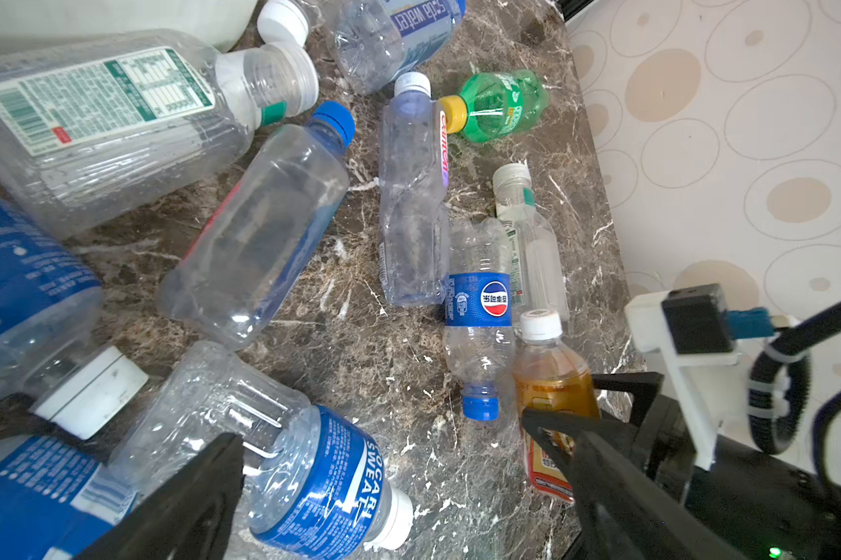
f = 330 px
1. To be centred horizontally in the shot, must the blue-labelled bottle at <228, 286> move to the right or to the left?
Right.
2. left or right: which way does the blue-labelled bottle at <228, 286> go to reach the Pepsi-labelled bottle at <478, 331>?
Right.
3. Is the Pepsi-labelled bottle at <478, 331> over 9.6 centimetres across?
No.
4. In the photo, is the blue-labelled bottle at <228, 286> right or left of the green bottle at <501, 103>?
Left.
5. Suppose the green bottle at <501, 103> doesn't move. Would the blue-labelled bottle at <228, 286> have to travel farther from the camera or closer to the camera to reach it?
Farther.
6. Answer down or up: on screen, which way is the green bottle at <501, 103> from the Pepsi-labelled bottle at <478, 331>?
Up.
